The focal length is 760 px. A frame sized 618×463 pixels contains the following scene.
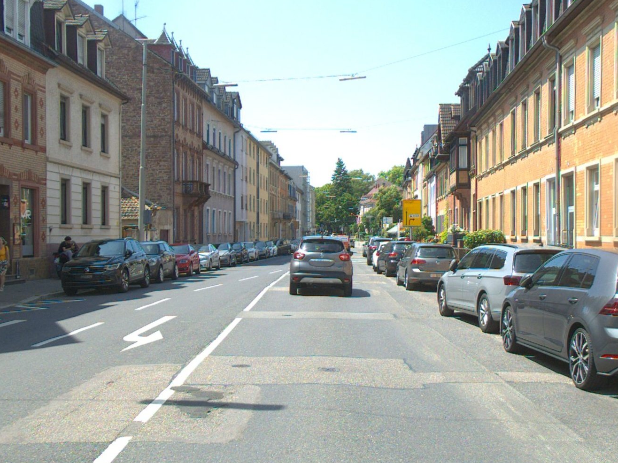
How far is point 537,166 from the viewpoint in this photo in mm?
27625

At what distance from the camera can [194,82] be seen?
5199 cm

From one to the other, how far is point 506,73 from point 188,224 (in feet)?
84.5

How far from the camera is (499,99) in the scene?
3554 centimetres

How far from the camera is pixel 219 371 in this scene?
28.0ft

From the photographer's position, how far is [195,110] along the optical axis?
2170 inches

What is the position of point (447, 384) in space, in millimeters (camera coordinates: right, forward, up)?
(1458, 7941, -1536)

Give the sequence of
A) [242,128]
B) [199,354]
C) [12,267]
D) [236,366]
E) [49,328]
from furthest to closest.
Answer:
[242,128], [12,267], [49,328], [199,354], [236,366]

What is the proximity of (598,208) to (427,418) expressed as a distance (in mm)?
16327

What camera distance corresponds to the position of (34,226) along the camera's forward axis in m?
28.6

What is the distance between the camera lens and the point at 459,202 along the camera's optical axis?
174 feet

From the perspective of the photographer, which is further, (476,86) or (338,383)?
(476,86)

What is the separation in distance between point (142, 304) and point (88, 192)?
17.4 metres

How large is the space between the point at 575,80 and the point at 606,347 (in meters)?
16.8

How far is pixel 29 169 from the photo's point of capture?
1092 inches

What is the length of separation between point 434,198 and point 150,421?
225ft

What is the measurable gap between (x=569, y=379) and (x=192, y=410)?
166 inches

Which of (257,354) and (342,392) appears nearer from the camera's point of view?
(342,392)

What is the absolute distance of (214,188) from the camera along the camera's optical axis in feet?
204

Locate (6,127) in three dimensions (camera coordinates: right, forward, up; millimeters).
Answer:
(-10316, 26223, 3391)

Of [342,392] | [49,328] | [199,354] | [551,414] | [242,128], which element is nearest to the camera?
[551,414]

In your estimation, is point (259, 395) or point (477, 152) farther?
point (477, 152)

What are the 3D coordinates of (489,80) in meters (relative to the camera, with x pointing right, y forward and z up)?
(9.48, 39.80, 7.59)
